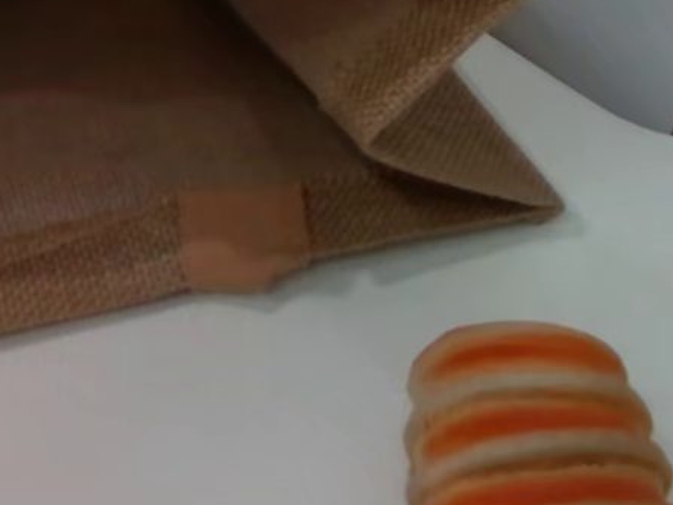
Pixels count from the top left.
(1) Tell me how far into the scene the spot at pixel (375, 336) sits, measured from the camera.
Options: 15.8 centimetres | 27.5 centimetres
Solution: 27.5 centimetres
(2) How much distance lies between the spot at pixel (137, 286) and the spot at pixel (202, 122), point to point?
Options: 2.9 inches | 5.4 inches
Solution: 2.9 inches
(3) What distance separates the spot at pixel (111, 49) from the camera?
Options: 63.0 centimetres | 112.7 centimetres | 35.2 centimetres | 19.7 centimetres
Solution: 35.2 centimetres
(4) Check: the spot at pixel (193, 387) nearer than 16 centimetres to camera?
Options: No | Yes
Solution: No
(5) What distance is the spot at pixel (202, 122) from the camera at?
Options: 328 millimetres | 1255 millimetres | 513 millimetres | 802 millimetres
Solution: 328 millimetres
